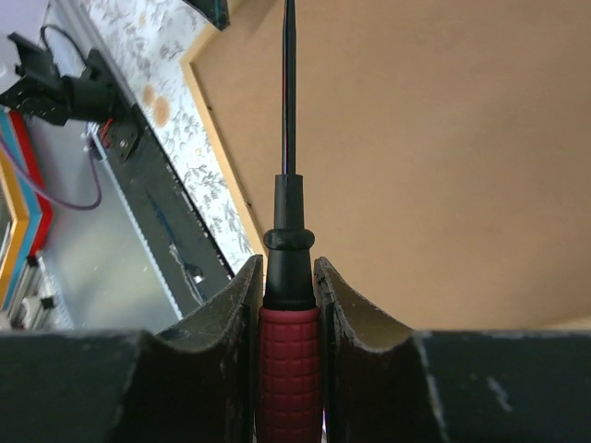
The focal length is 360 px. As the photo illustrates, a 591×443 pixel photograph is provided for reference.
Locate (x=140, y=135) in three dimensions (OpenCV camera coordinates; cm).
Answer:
(-21.9, -12.5, 51.5)

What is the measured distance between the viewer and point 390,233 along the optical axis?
0.30 metres

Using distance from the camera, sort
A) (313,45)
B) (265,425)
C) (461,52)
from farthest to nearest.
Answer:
(313,45) > (461,52) > (265,425)

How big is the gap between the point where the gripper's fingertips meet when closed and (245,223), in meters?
0.25

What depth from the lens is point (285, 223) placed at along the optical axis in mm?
113

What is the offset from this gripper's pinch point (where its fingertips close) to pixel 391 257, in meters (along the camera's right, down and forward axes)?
(0.083, 0.010, 0.147)

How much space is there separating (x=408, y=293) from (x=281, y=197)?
212 millimetres

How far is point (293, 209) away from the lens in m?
0.11

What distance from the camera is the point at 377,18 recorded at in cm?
28.8

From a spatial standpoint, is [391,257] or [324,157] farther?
[324,157]

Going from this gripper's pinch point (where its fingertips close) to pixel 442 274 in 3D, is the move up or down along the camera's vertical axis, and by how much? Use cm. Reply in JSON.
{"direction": "down", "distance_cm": 2.2}

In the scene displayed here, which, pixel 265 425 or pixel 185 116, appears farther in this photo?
pixel 185 116

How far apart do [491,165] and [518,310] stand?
0.10 meters

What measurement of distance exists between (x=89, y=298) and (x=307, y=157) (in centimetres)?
54.1

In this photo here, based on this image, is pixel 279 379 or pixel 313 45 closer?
pixel 279 379

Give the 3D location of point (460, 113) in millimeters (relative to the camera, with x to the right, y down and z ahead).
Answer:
(119, -78, 256)

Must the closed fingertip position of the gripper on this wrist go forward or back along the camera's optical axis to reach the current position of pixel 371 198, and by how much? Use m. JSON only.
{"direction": "forward", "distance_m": 0.154}

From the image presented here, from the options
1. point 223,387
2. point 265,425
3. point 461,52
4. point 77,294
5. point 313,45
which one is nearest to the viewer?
point 223,387

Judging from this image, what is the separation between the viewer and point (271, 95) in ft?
1.18

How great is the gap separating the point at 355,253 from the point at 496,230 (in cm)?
11.3

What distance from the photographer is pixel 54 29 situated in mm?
662

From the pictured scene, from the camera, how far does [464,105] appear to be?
0.834 ft

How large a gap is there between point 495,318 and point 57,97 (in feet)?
1.80

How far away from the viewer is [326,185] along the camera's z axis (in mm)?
330

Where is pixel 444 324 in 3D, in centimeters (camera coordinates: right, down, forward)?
(11.6, 7.8, 27.6)

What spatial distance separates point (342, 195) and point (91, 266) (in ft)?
1.73

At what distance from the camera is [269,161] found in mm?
368
